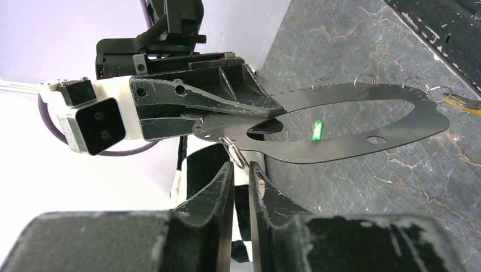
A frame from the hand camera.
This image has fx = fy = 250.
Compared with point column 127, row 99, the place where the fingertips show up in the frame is lower.
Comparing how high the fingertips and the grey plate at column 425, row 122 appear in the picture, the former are lower.
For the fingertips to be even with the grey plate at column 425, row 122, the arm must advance 0.7 inches.
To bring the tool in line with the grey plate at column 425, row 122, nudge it right.
